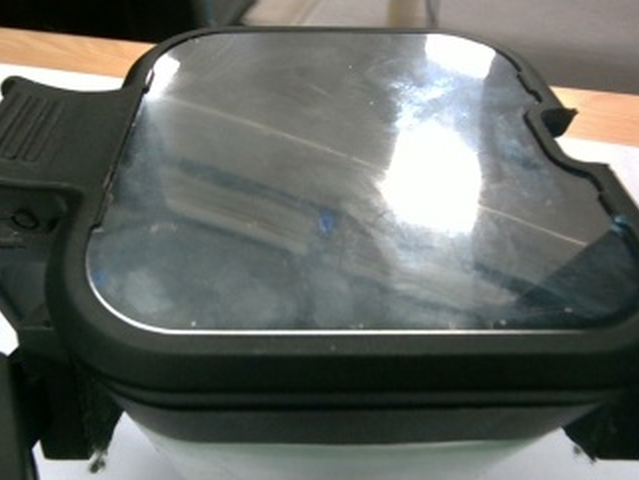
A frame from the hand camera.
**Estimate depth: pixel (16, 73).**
around 31.6 centimeters

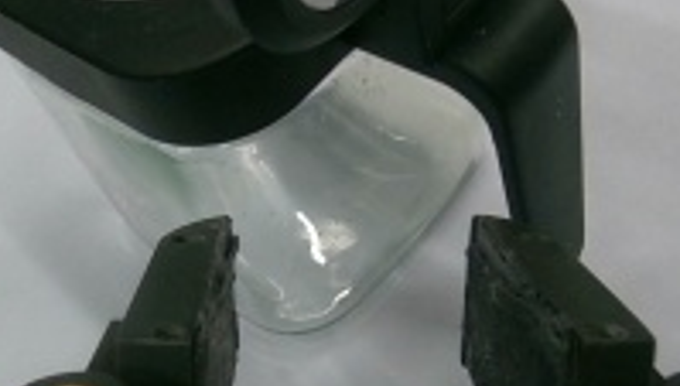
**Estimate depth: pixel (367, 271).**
around 16.6 centimeters

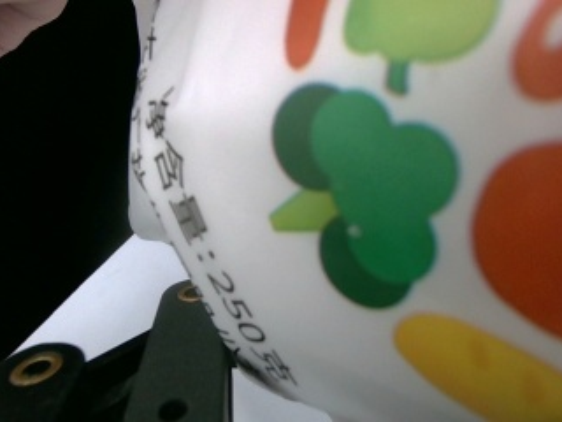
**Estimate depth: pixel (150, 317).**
around 27.7 centimeters

